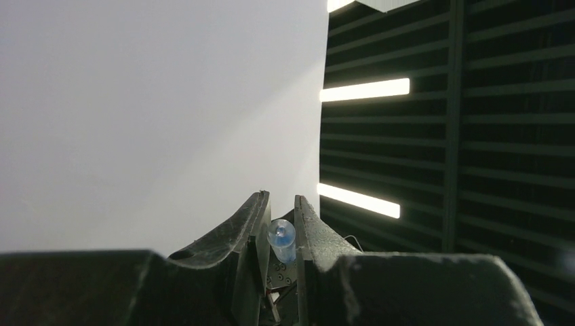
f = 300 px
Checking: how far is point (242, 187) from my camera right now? That's 87.1 centimeters.
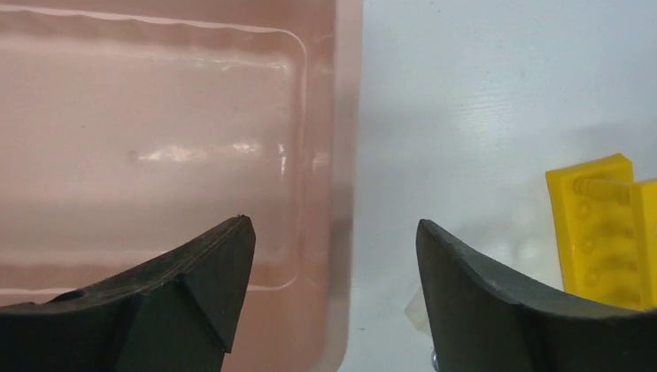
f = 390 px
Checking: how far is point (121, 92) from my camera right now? That's 29.0 centimeters.
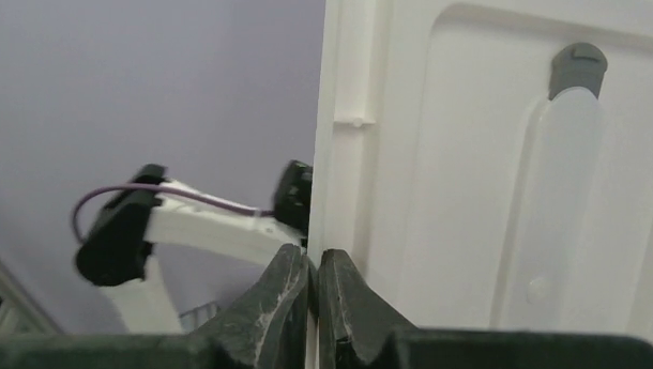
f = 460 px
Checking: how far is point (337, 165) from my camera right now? That's 15.3 centimeters.
